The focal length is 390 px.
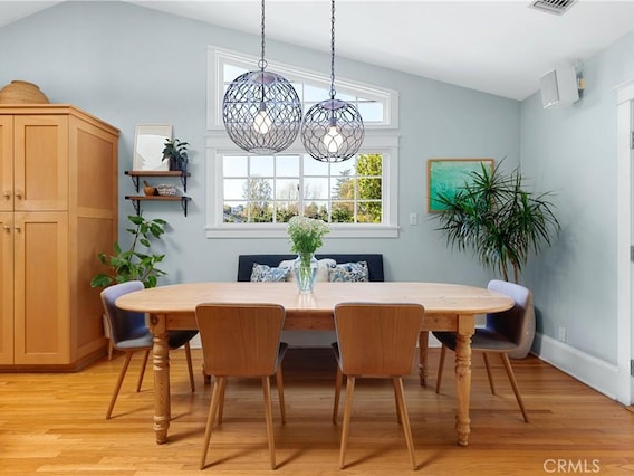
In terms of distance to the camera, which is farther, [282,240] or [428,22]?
[282,240]

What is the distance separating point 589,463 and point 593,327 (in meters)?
1.28

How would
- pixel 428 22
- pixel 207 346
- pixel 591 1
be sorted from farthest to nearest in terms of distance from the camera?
pixel 428 22
pixel 591 1
pixel 207 346

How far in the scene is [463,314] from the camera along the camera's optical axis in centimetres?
199

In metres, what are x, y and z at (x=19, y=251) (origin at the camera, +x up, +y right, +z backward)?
(-0.11, -2.35, -3.01)

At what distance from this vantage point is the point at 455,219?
152 inches

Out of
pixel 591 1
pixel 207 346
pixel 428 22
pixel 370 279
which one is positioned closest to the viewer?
pixel 207 346

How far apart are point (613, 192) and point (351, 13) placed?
7.54 feet

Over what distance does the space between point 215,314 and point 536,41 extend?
2.94m

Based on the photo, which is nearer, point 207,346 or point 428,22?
point 207,346

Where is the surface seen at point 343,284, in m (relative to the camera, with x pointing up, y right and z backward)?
(-0.33, 0.18, -2.79)

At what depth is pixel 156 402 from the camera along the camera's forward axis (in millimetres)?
2028

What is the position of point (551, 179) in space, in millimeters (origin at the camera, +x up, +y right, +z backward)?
(505, 2022, -3476)

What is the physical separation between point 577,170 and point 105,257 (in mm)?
3967

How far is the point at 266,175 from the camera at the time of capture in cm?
406

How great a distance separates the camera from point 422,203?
13.0 ft

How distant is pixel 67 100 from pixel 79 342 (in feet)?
7.79

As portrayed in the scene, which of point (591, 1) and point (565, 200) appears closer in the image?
point (591, 1)

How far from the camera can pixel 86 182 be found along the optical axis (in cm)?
330

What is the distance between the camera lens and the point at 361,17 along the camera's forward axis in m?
3.14

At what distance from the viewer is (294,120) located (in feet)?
7.45

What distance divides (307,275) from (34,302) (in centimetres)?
228

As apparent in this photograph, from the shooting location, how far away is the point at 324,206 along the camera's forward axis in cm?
408
